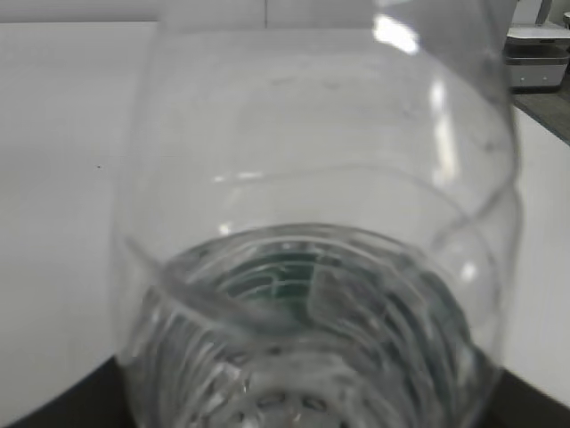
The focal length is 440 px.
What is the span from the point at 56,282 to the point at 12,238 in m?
0.042

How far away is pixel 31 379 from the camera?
0.151 metres

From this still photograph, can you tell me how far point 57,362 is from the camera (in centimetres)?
15.7

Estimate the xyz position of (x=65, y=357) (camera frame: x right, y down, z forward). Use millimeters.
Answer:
(-79, 57, 159)

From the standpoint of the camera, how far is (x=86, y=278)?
19.0cm

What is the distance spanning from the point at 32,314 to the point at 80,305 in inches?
0.69

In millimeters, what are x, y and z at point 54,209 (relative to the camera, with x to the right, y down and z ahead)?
(-119, 5, 228)

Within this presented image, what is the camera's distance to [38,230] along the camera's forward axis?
0.704 feet

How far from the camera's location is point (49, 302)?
0.587ft

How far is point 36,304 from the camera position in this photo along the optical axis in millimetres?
178

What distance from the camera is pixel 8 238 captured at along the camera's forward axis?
0.209m

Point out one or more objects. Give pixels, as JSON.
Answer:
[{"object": "bottle", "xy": [312, 224]}]

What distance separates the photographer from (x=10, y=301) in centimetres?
17.9
